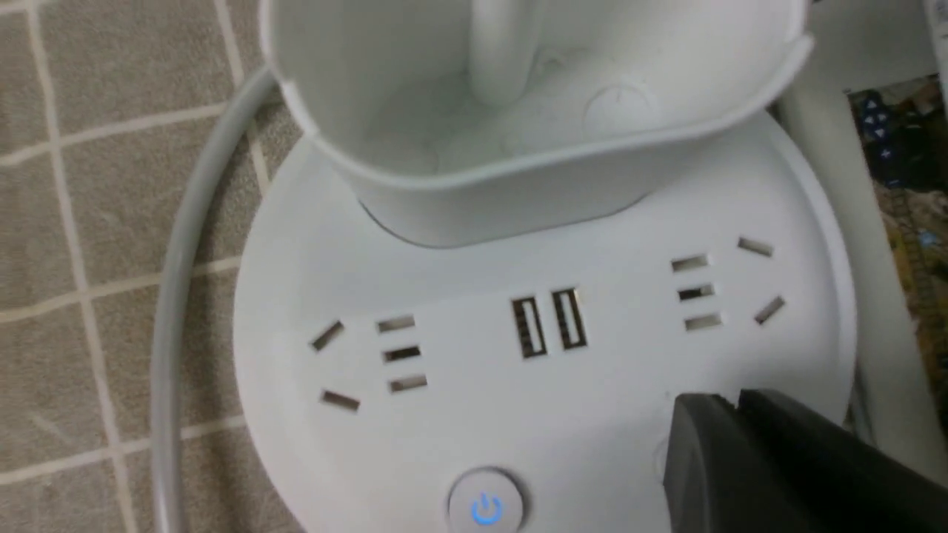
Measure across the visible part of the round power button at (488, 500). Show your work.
Actual span: about 1.5 cm
Edges: (449, 500), (522, 500)
Span in the image = 522 - 449 = 73 px
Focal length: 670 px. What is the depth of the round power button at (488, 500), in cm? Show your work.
Depth = focal length * actual span / span in the image = 670 * 1.5 / 73 = 13.8 cm
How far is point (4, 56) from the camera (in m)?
0.20
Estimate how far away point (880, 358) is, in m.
0.17
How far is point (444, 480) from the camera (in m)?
0.14
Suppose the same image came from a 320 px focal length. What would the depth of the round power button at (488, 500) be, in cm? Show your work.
Depth = focal length * actual span / span in the image = 320 * 1.5 / 73 = 6.6 cm
